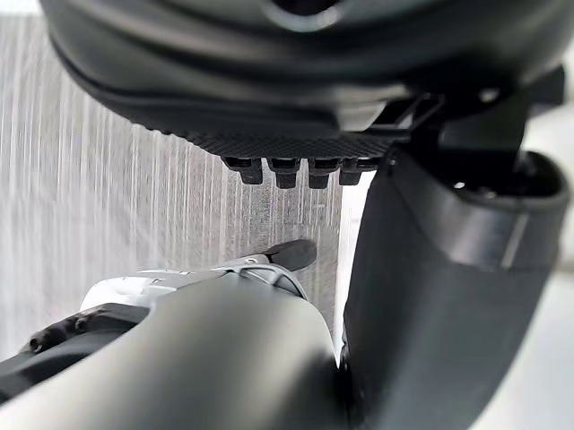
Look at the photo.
**Find the distance between the spot at [341, 204] and the camera.**
approximately 591 mm

**Find the distance between the spot at [36, 118] and the camera.**
approximately 570 mm

**Find the distance between the spot at [92, 141] and the camera.**
approximately 574 mm

**Find the distance between the spot at [441, 206] and the camera.**
approximately 42 mm

**Find the distance between the spot at [255, 399] and the camera.**
approximately 69 mm

**Find the distance between the spot at [333, 382] and the camera.**
approximately 85 mm

**The spot at [558, 198]: less than 80 mm from camera?**
yes

**How long would a straight line from the spot at [558, 198] to the spot at [92, 141] be?**
approximately 746 mm

